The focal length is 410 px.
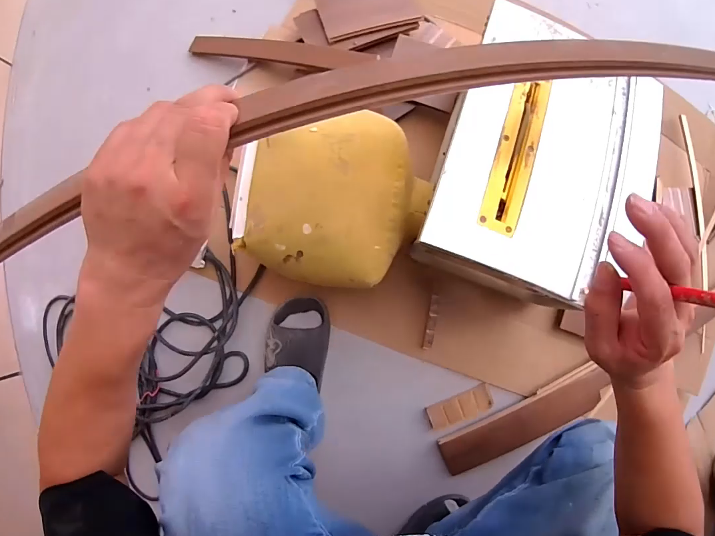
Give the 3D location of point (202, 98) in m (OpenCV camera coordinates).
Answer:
(-0.086, -0.098, 0.207)

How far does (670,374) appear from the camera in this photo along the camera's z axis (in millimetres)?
258

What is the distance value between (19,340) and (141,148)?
0.976 metres

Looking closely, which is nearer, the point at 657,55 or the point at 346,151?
the point at 657,55

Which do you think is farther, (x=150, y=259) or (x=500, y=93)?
(x=500, y=93)

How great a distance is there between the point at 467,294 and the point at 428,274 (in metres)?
0.084

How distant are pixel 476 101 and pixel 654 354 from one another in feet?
1.253

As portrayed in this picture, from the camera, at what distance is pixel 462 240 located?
18.56 inches

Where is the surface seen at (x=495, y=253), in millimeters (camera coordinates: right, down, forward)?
(162, -19, 471)

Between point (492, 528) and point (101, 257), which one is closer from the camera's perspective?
point (101, 257)

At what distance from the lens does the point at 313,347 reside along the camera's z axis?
27.82 inches

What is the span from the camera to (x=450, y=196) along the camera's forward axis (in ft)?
1.553

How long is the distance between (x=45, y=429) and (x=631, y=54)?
0.554 meters

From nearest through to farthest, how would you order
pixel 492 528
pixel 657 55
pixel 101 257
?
pixel 101 257 < pixel 657 55 < pixel 492 528

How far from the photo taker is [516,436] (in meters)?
0.730

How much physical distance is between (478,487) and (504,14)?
2.777 ft

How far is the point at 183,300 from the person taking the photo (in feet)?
2.456

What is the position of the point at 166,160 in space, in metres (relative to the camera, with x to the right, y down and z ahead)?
(-0.098, -0.058, 0.192)

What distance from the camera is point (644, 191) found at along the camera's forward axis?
0.467 meters

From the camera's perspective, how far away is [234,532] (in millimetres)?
228

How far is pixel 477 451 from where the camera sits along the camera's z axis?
72.1cm

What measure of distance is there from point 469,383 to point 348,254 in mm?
381

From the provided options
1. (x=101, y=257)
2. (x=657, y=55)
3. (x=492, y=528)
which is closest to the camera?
(x=101, y=257)
